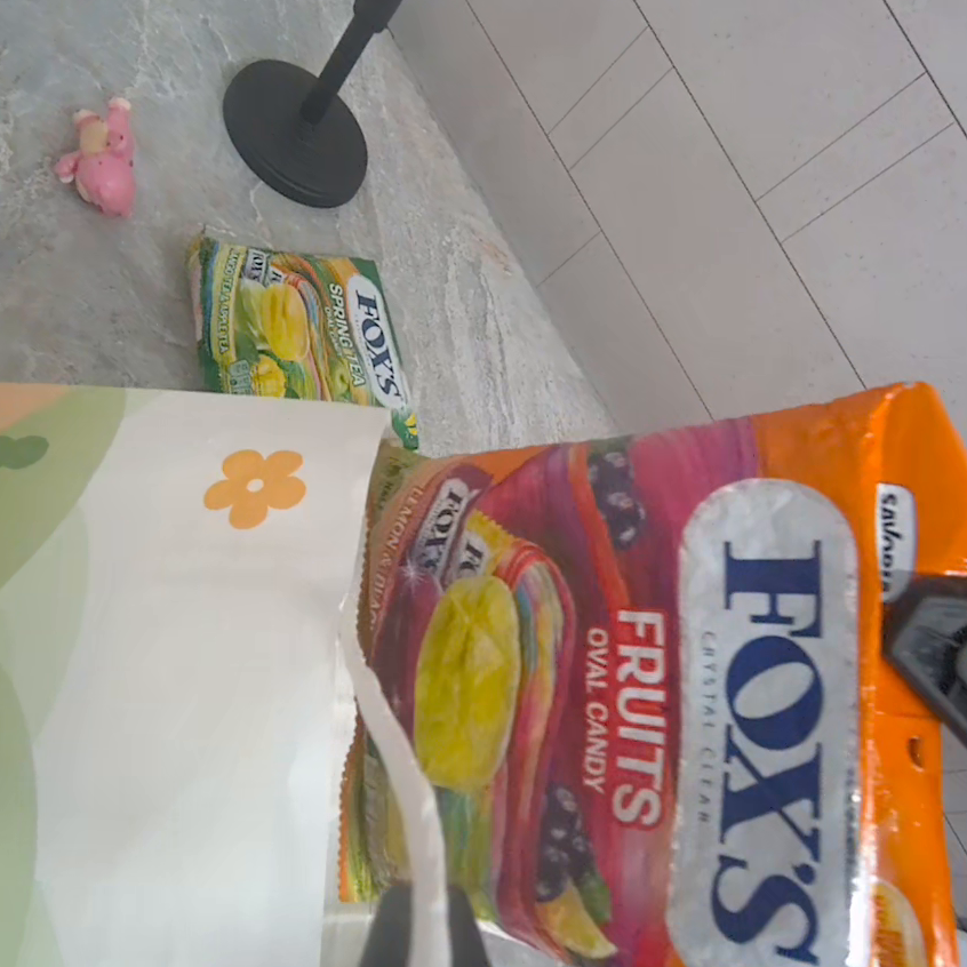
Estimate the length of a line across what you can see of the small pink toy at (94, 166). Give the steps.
Physical size ~ 5.6 cm
Edge pixels: (93, 112), (95, 208)
Size in the image = sqrt((95 - 93)**2 + (208 - 112)**2) = 96 px
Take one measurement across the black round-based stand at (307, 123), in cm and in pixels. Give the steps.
Physical size ~ 8.4 cm
Edge pixels: (255, 173), (336, 96)
Size in the image = sqrt((336 - 255)**2 + (173 - 96)**2) = 112 px
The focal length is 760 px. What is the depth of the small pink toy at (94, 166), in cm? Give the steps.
Distance from the camera = focal length * physical size / size in the image = 760 * 5.6 / 96 = 44.3 cm
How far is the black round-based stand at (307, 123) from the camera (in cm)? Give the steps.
Distance from the camera = focal length * physical size / size in the image = 760 * 8.4 / 112 = 57.0 cm
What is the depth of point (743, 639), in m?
0.16
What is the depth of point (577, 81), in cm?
68.1
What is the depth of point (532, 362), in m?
0.67
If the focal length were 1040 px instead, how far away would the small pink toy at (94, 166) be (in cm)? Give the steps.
Distance from the camera = focal length * physical size / size in the image = 1040 * 5.6 / 96 = 60.7 cm
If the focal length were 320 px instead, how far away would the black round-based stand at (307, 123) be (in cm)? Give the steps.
Distance from the camera = focal length * physical size / size in the image = 320 * 8.4 / 112 = 24.0 cm
